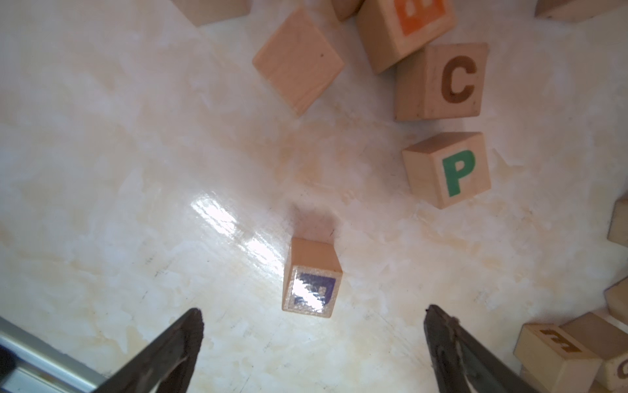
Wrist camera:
Laterally, the orange-letter block at pixel [397, 25] lies away from the gripper tips by 0.038 metres to the right.
The forward distance from the fingertips along the gripper's axis to the orange-letter block at pixel [397, 25] is 0.052 metres.
